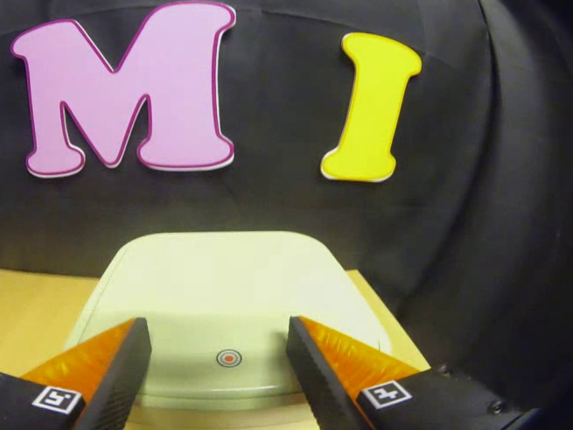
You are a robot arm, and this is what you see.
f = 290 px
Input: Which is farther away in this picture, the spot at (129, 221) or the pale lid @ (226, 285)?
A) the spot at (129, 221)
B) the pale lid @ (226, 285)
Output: A
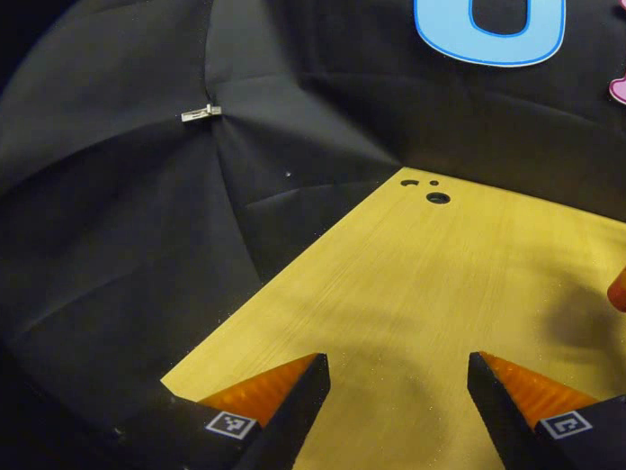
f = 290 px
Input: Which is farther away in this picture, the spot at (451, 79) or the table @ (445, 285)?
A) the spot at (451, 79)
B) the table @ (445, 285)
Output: A
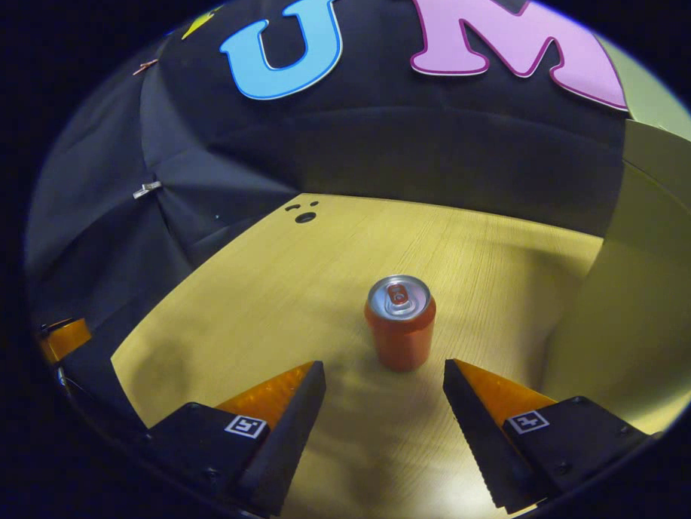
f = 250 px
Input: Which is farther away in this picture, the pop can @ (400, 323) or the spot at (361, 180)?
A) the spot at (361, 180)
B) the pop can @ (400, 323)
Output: A
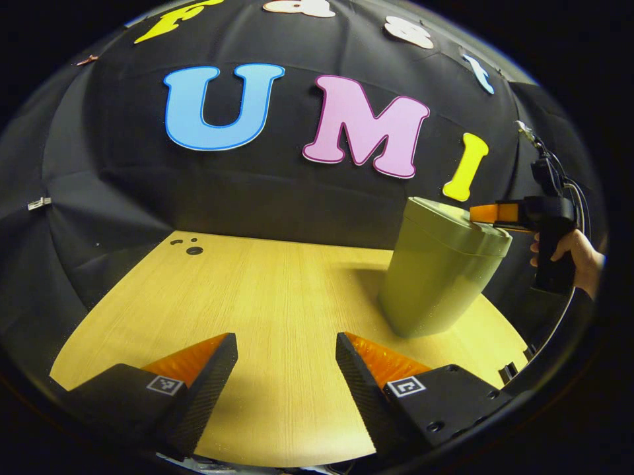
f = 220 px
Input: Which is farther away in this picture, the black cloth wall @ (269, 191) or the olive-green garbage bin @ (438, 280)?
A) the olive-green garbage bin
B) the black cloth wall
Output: B
